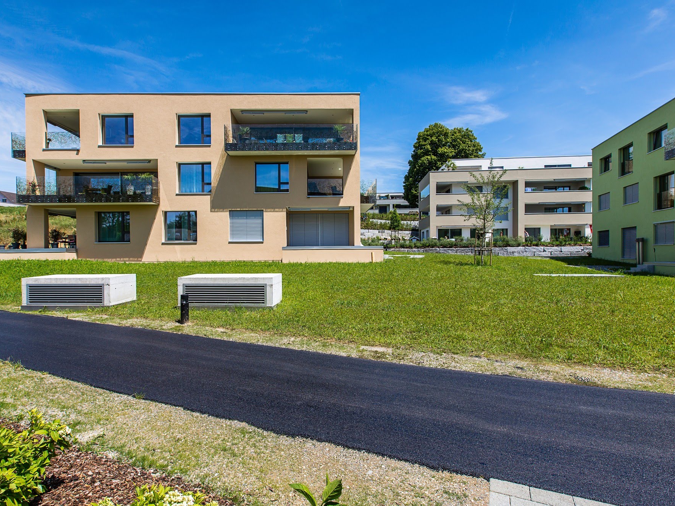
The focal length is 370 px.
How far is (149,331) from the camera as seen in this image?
7517 mm

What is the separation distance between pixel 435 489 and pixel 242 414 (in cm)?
205

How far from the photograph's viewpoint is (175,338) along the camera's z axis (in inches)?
274

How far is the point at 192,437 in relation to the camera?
3.41 meters

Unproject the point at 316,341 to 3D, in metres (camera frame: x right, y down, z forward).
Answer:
(-0.40, 1.68, 7.01)

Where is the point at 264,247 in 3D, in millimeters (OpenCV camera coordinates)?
(-4336, -318, 21743)

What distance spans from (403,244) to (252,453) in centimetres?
3200

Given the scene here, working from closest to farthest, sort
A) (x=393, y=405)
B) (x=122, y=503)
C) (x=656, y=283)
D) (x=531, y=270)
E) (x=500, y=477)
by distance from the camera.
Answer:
(x=122, y=503)
(x=500, y=477)
(x=393, y=405)
(x=656, y=283)
(x=531, y=270)

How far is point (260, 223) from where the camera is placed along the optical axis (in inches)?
856

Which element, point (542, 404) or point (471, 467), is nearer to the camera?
point (471, 467)

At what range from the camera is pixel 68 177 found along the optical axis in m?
20.7

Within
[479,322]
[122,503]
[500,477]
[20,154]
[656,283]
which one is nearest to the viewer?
[122,503]

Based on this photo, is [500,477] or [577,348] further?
[577,348]

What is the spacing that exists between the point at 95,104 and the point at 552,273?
2589 cm

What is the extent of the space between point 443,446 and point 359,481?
96cm

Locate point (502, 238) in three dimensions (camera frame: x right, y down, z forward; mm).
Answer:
(14880, -1348, 34008)

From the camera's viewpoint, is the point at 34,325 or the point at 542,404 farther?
the point at 34,325

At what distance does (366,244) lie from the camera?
30.8 metres

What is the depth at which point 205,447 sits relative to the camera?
3243 mm

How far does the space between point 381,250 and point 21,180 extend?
20.6 meters

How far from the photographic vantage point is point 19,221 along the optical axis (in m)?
32.3

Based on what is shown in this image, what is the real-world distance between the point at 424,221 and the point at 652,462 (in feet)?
133

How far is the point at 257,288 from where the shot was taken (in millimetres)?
9398
